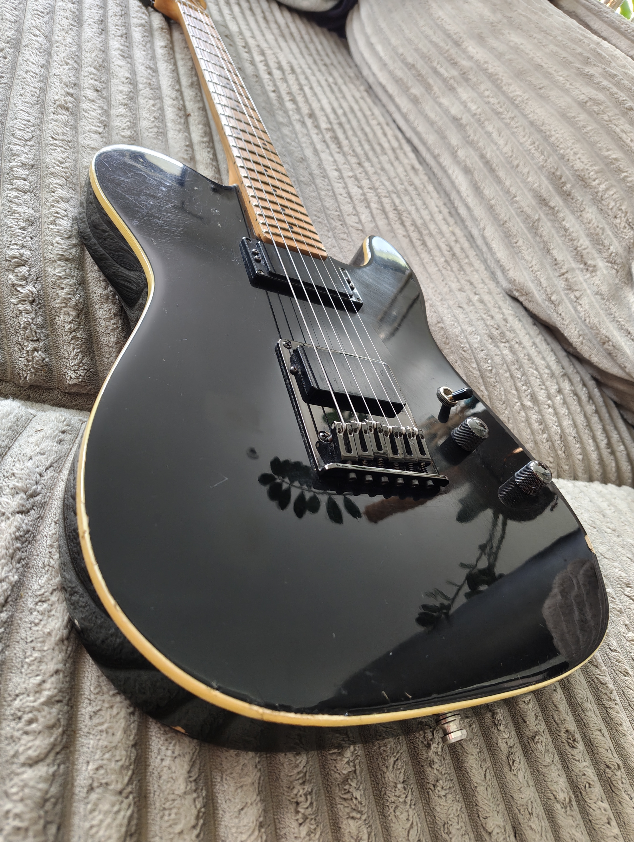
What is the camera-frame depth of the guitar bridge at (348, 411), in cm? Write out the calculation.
Edges: (279, 340), (448, 482)
Real size across the line of sight ≈ 13.0 cm
Apparent size = √((448 − 279)² + (482 − 340)²) = 221 px
Focal length ≈ 580 px
Distance = focal length × real size / apparent size = 580 × 13.0 / 221 = 34.1 cm
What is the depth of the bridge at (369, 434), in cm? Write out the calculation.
Edges: (278, 342), (447, 483)
Real size across the line of sight ≈ 13.0 cm
Apparent size = √((447 − 278)² + (483 − 342)²) = 220 px
Distance = focal length × real size / apparent size = 580 × 13.0 / 220 = 34.3 cm
